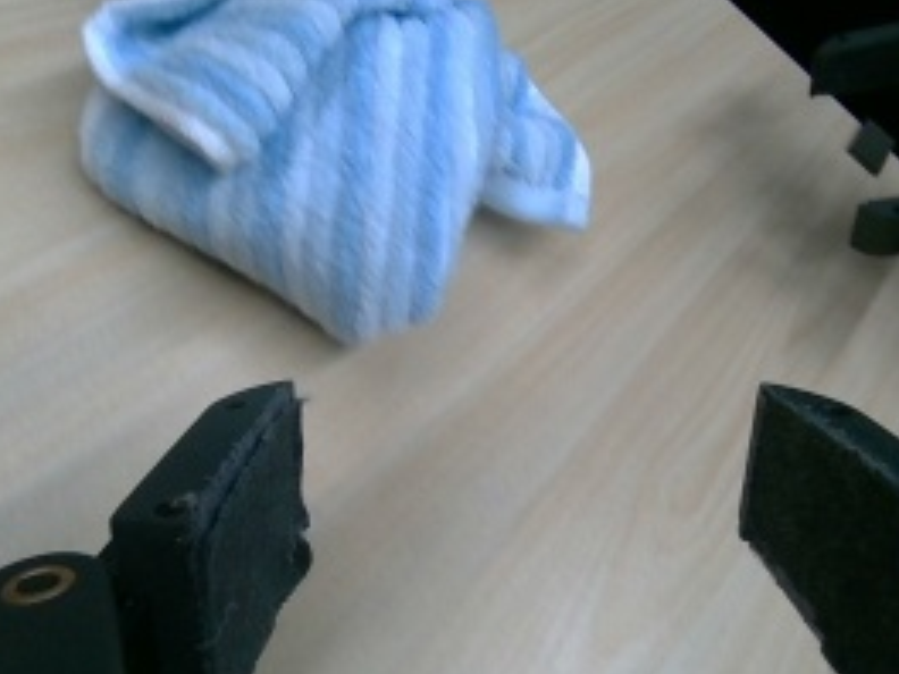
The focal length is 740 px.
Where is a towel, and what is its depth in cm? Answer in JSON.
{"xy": [325, 124], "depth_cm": 16.7}
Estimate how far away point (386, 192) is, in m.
0.164
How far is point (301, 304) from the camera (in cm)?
17.7
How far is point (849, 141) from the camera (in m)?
0.392
